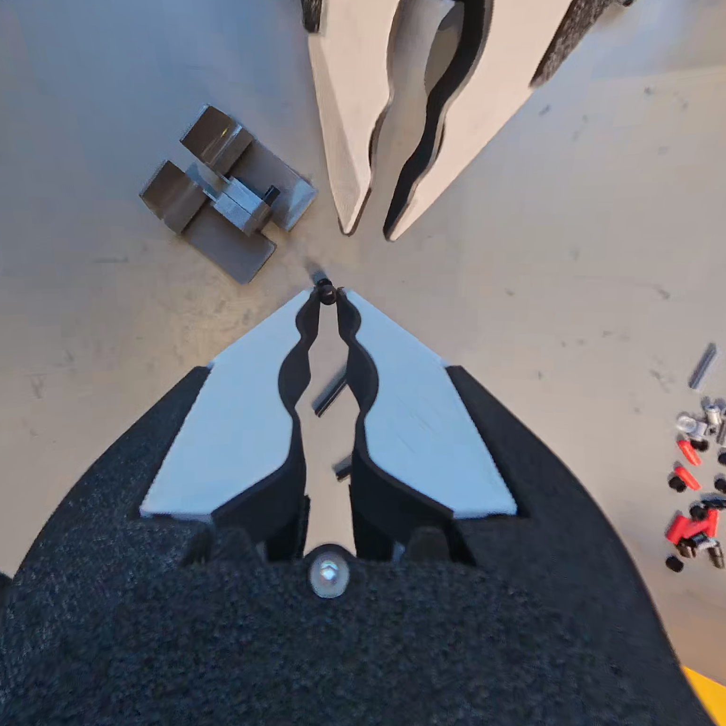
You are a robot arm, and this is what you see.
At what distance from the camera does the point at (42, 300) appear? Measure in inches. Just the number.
6.4
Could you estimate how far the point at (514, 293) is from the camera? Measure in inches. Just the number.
7.7
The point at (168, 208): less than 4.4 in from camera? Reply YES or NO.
NO.
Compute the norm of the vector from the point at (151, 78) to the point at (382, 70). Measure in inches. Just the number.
4.7
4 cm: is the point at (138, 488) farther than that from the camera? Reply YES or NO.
YES.
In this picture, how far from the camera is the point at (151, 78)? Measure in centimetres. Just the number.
14.8
